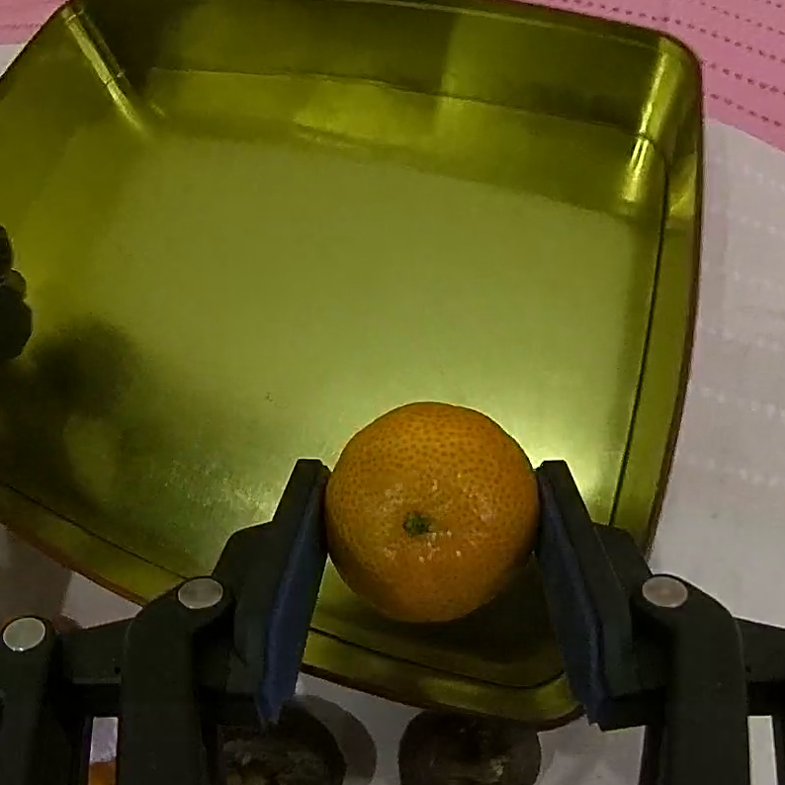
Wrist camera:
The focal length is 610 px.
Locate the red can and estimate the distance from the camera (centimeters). Not found.
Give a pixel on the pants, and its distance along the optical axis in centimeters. Pants not found.
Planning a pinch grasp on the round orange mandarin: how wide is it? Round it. About 4 centimetres.
